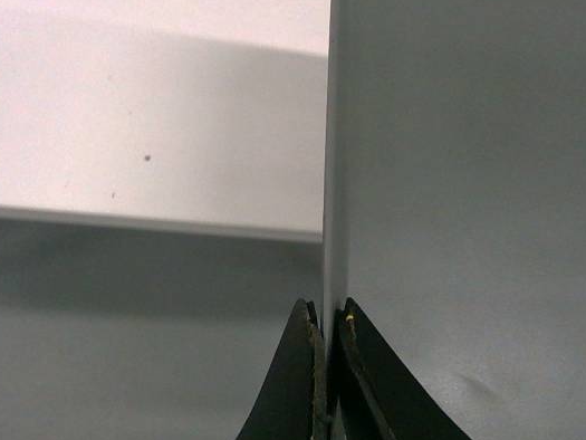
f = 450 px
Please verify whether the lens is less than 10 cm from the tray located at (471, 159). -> Nope.
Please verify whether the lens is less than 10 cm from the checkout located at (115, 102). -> Nope.
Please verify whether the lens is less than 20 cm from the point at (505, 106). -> Yep.
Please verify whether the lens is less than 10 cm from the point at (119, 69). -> Nope.
